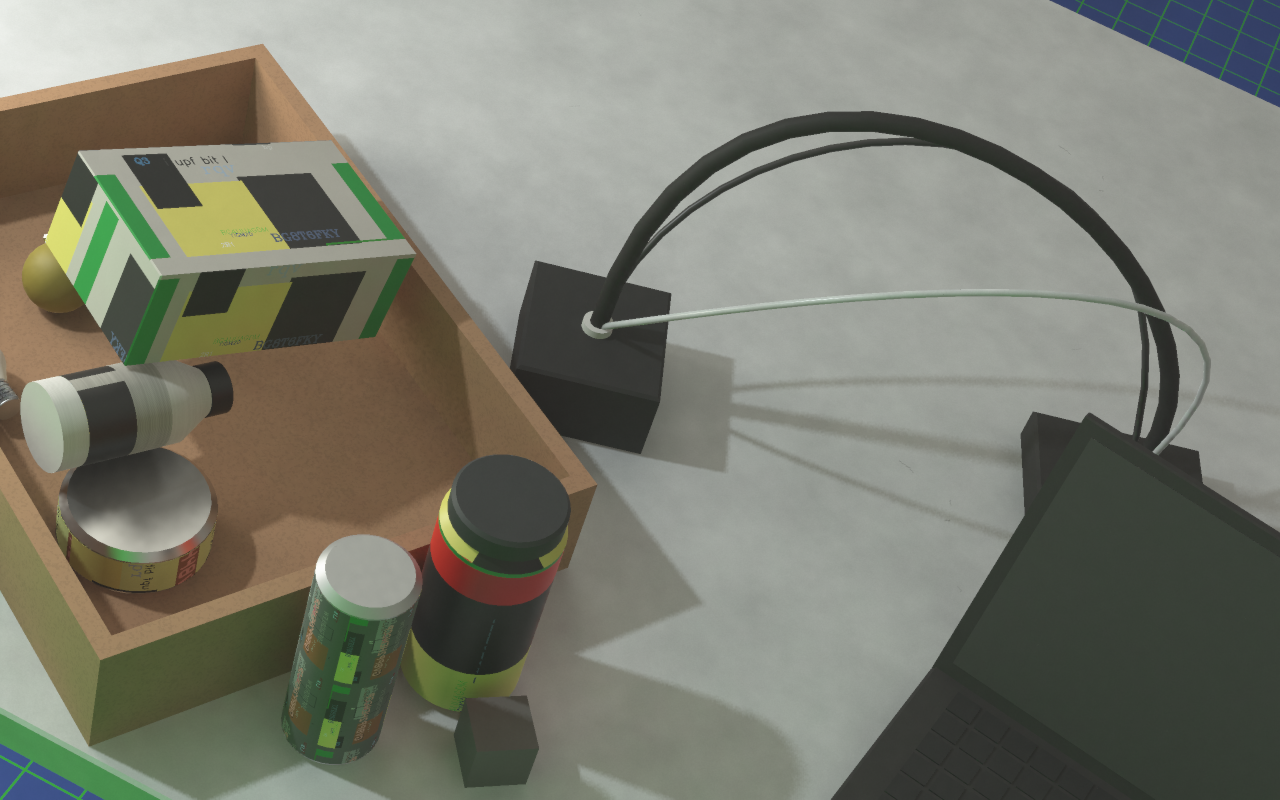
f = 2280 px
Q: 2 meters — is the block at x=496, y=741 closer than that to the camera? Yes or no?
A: yes
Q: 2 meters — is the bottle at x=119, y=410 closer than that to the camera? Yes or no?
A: yes
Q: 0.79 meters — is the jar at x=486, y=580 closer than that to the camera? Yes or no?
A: no
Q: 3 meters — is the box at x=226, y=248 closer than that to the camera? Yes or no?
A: yes
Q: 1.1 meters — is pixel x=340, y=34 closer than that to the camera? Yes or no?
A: no
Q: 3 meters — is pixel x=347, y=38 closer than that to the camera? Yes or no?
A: yes
